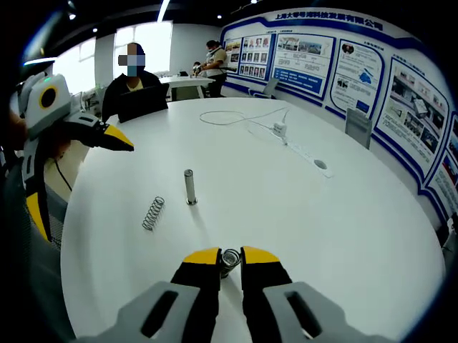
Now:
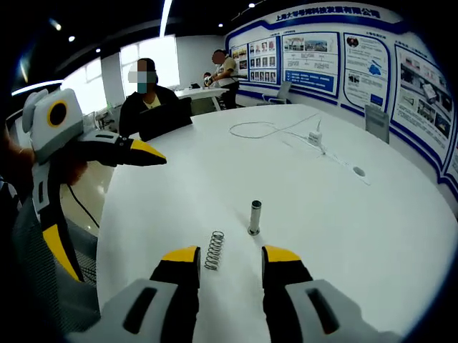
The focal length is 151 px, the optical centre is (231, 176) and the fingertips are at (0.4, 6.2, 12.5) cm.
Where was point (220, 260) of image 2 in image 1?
[157, 222]
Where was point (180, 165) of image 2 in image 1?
[149, 146]
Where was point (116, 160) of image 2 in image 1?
[92, 142]
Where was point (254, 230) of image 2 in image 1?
[191, 200]
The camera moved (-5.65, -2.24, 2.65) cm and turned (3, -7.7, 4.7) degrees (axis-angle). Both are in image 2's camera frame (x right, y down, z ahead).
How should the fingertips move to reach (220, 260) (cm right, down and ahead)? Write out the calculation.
Same point in image 1: (157, 222)
Lens distortion: too large to triangulate
Depth ≈ 16.8 cm
Right of the camera ≈ -1.4 cm
Down from the camera ≈ 10.5 cm
From the fingertips = (right, down, depth) - fingertips = (-1.4, 10.5, 16.8) - (0.4, 6.2, 12.5) = (-1.8, 4.3, 4.3) cm
Would the fingertips close on that exact spot? no
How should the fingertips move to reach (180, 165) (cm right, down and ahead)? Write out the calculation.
Same point in image 1: (149, 146)
Lens distortion: too large to triangulate
Depth ≈ 34.5 cm
Right of the camera ≈ -12.1 cm
Down from the camera ≈ -2.7 cm
From the fingertips = (right, down, depth) - fingertips = (-12.1, -2.7, 34.5) - (0.4, 6.2, 12.5) = (-12.5, -8.9, 22.0) cm
Would the fingertips close on that exact spot? no
